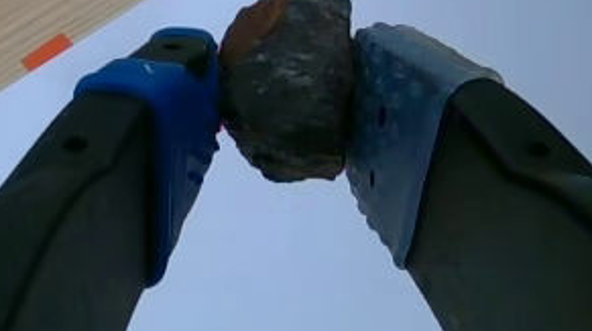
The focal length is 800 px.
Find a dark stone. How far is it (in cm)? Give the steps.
Location: (287, 49)
Edge pixels: (222, 83), (350, 83)
Size in pixels = 350 − 222 = 128 px
Physical size ≈ 2.2 cm
Depth = focal length × physical size ÷ size in pixels = 800 × 2.2 ÷ 128 = 13.8 cm
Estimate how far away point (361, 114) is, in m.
0.139
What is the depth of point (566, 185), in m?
0.091
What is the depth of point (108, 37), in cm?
31.4
